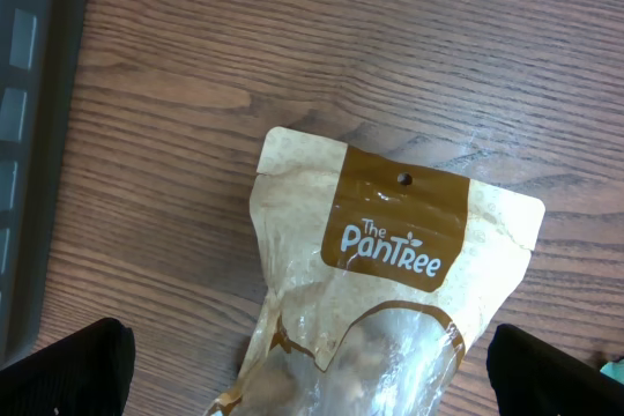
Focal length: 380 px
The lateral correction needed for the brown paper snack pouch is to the right.
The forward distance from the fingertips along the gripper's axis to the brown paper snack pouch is 8.8 centimeters.
